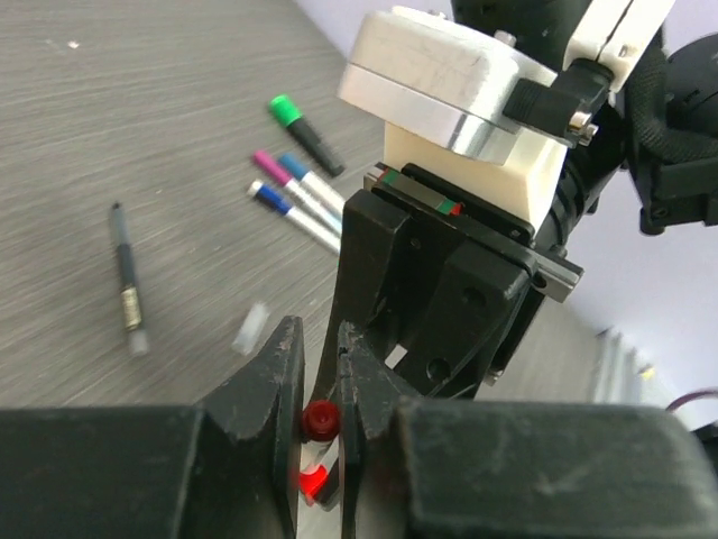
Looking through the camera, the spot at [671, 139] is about 19.1 centimeters away.
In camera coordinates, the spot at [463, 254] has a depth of 14.8 centimeters.
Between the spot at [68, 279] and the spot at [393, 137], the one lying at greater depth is the spot at [68, 279].
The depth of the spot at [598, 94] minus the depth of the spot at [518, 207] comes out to -4.1 centimeters.
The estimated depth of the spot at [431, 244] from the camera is 16.2 centimeters.
